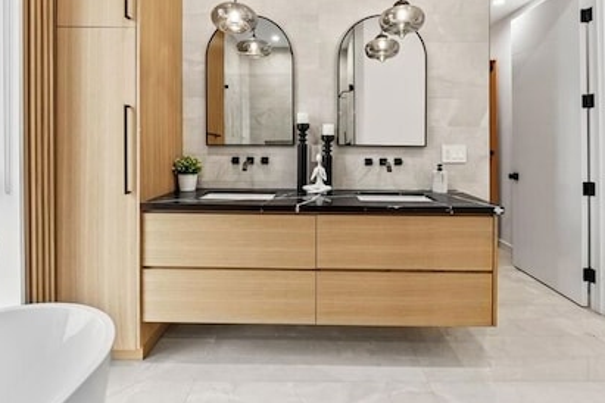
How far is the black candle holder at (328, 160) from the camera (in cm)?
294.5
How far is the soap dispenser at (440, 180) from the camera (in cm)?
295.9
